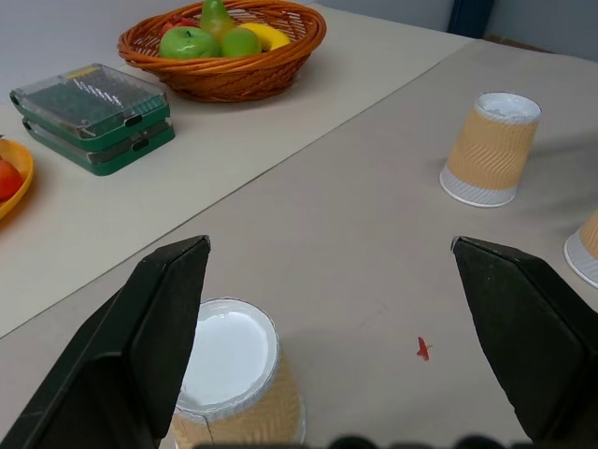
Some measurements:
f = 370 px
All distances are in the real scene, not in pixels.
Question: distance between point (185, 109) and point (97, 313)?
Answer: Around 0.462 meters

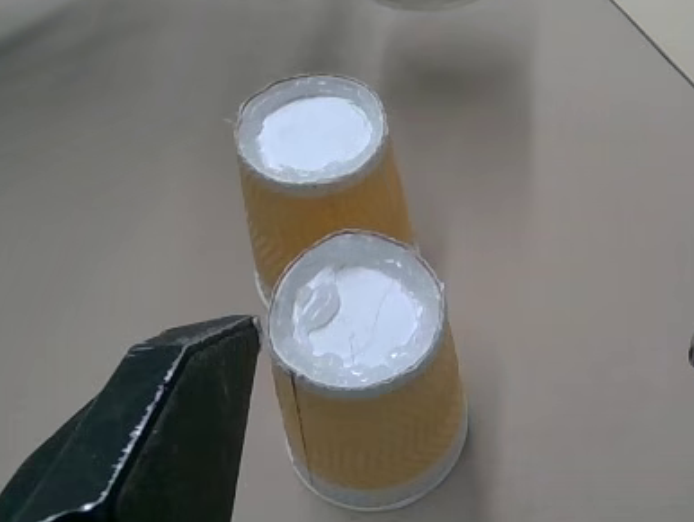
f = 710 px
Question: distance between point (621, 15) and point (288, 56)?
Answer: Around 0.188 meters

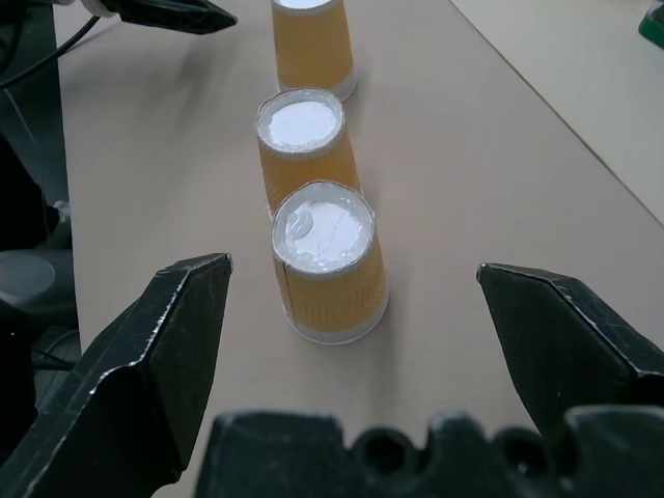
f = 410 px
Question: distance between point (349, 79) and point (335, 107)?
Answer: Around 0.121 meters

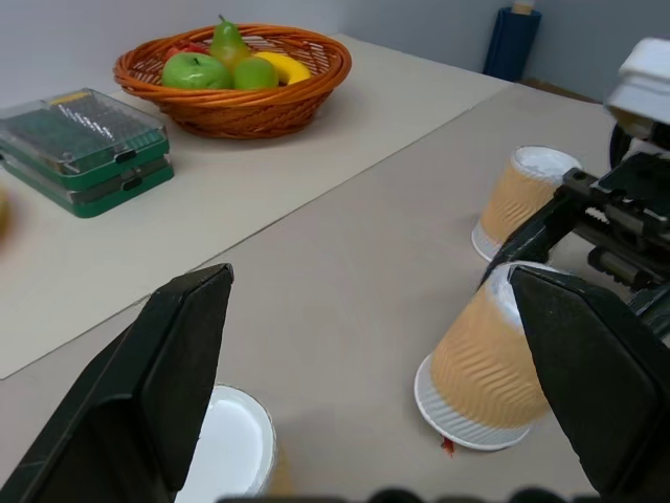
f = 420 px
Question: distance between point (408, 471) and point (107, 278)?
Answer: Around 0.256 meters

